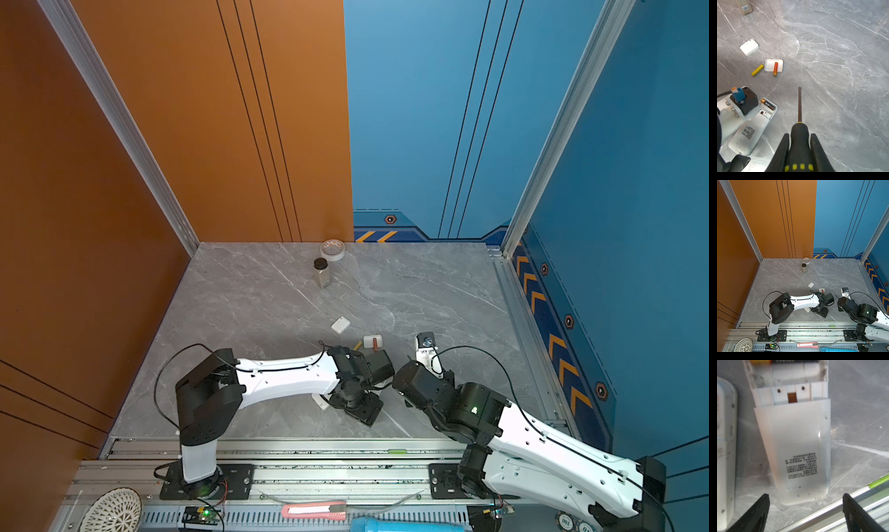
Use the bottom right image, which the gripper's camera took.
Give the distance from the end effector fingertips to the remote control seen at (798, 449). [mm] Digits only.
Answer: 51
